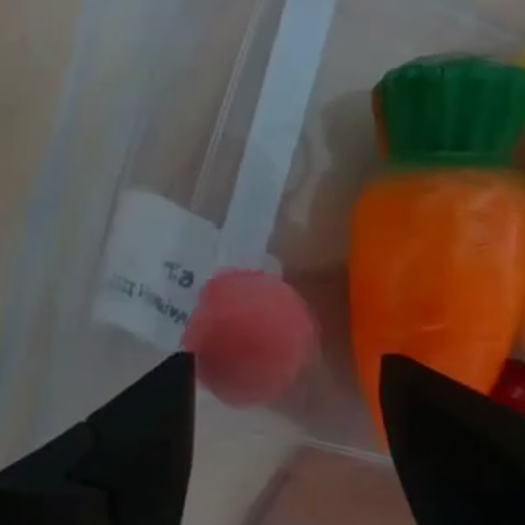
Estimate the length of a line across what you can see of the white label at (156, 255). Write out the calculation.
Actual span ≈ 3.5 cm
Endpoints: (125, 329), (178, 206)
Span in pixels = √((178 - 125)² + (329 - 206)²) = 134 px
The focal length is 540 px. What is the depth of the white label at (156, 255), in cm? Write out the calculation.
Distance from the camera = focal length × actual span / span in pixels = 540 × 3.5 / 134 = 14.1 cm
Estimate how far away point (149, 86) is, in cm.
13.0
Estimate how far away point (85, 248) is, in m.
0.14
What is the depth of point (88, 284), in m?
0.14
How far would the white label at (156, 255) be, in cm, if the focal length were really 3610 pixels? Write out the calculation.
Distance from the camera = focal length × actual span / span in pixels = 3610 × 3.5 / 134 = 94.3 cm
